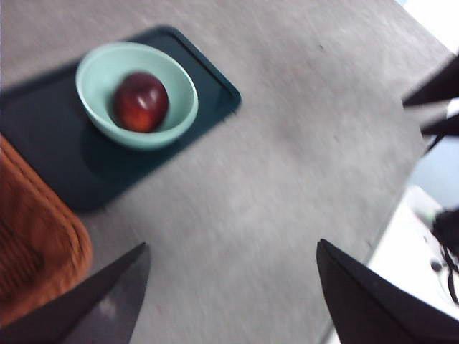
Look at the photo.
Query: If I draw an arrow from the gripper to the plum, does it point left or right?
A. right
B. left
Result: B.
Query: To set a sponge in the opposite half of the image from the plum, should the robot put it in the right or left half?
A. right
B. left
Result: A.
